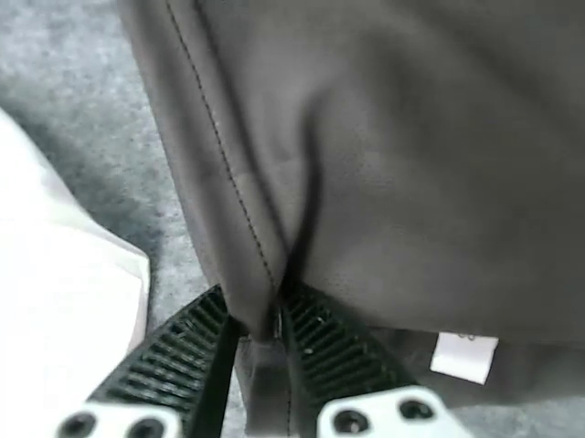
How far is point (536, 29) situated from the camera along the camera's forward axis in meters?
0.098

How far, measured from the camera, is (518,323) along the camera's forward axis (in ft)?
0.374

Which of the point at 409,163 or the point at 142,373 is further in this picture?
the point at 409,163

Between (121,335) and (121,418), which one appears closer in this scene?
(121,418)

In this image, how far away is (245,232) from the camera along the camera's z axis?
0.108 metres

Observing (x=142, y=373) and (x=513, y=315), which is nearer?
(x=142, y=373)

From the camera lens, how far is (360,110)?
0.103 m

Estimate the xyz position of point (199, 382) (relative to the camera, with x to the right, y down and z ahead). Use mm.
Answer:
(-17, 34, 83)

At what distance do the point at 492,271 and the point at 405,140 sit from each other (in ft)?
0.139

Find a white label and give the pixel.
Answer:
(464, 354)

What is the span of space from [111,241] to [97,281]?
0.015 meters

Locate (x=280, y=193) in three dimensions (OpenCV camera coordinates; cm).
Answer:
(-0.1, -0.5, 10.8)

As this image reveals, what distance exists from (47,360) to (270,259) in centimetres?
7.1

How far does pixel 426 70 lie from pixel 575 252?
2.43 inches

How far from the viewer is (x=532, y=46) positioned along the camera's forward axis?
99mm

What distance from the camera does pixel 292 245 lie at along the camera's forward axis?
0.364 feet

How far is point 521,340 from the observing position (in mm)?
116

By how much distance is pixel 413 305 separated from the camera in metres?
0.113
